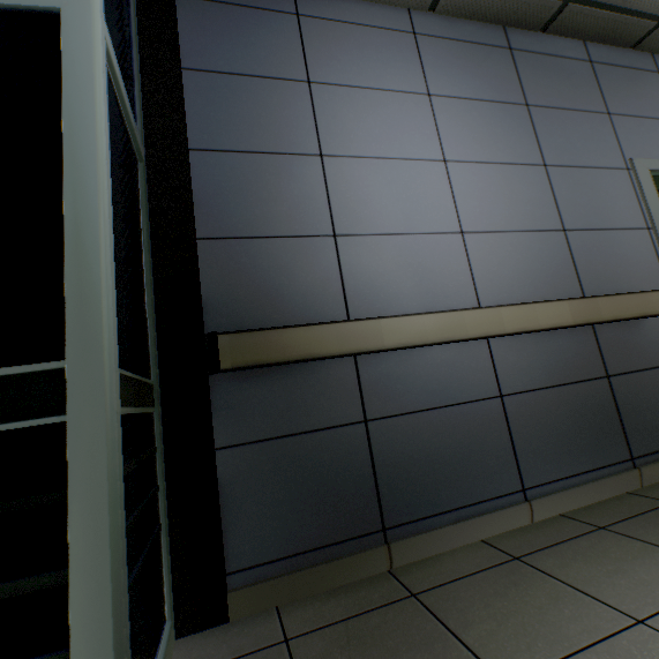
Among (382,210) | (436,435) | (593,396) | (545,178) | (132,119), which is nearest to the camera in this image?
(132,119)

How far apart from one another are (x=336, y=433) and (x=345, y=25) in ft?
8.14

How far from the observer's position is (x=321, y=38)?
221 cm

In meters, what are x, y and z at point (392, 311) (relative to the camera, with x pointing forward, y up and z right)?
(1.98, 0.10, 0.34)

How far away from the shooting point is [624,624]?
45.2 inches

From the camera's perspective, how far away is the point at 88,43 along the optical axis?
3.03 ft

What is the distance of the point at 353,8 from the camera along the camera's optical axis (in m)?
2.33

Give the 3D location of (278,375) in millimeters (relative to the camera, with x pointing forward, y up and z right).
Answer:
(1745, -213, -238)

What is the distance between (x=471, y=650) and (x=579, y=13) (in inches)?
156

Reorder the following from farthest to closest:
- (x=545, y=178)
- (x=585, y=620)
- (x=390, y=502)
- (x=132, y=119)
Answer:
(x=545, y=178), (x=390, y=502), (x=132, y=119), (x=585, y=620)

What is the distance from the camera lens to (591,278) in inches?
95.8

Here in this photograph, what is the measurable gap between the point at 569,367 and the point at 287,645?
203cm

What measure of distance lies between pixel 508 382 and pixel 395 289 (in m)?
0.83

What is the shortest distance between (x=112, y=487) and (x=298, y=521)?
1.07 meters

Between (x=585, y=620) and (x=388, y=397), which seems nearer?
(x=585, y=620)

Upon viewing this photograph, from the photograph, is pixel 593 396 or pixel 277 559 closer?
pixel 277 559

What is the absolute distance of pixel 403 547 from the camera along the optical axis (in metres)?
1.73

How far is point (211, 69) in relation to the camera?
77.2 inches

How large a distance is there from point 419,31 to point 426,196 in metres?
1.27

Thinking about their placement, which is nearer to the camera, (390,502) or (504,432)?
(390,502)

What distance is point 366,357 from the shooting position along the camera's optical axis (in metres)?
1.89

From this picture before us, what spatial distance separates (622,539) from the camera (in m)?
1.64

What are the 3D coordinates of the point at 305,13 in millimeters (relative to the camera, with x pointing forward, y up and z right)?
(2214, 1962, -149)
